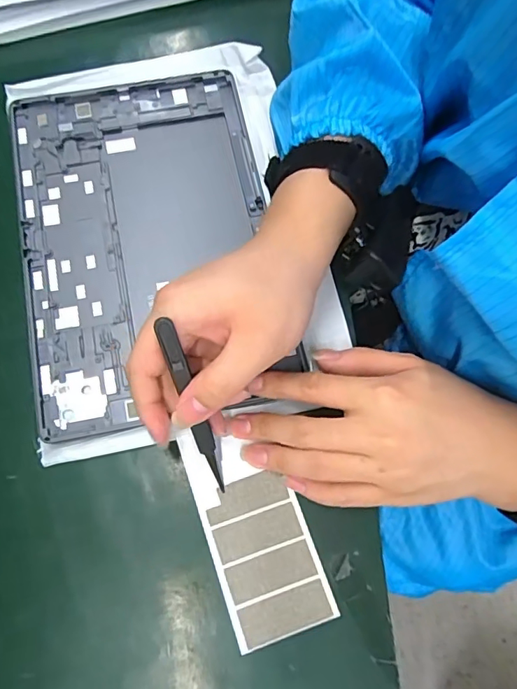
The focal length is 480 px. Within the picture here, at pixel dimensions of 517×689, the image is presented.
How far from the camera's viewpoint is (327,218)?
0.271 metres

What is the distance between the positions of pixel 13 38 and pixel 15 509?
36.4 cm

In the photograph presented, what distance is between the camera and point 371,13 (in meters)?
0.286

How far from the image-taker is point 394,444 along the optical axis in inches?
10.02

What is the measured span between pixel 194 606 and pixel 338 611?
80 mm

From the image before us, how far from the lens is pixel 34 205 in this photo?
33.0 cm

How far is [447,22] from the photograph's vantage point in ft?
0.846

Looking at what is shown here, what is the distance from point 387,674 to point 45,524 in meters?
0.207

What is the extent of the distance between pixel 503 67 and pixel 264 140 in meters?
0.186

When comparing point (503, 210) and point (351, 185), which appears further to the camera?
point (351, 185)

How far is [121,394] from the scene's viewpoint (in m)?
0.292

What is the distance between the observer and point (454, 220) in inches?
11.91

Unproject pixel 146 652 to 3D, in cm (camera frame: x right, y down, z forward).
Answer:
(-6.2, 16.9, 25.4)

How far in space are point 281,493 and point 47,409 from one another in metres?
0.150

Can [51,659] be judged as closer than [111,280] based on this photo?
Yes

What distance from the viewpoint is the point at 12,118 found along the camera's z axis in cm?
35.0

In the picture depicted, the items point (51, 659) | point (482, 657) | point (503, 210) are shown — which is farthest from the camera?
point (482, 657)

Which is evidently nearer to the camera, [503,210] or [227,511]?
[503,210]

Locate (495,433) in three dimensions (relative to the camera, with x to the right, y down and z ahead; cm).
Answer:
(12.8, 4.9, 26.8)

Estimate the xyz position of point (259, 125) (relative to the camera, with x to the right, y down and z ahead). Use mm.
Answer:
(-1, -166, 372)

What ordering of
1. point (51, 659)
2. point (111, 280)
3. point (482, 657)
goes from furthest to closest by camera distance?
point (482, 657) > point (111, 280) > point (51, 659)

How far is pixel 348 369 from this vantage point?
29.3cm
